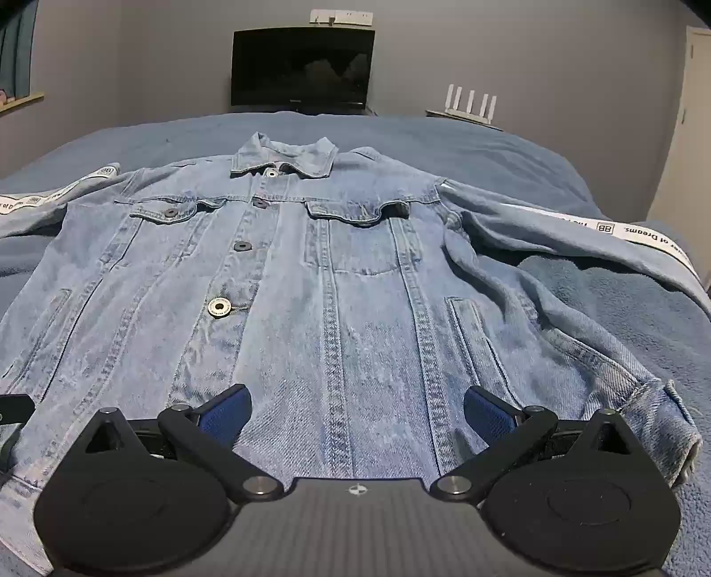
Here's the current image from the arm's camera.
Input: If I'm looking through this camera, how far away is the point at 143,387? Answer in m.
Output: 0.167 metres.
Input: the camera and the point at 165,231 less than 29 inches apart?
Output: Yes.
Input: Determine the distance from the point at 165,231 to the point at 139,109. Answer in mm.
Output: 2229 millimetres.
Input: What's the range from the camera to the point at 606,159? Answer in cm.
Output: 176.1 centimetres.
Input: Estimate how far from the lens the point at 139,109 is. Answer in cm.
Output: 157.5 centimetres.
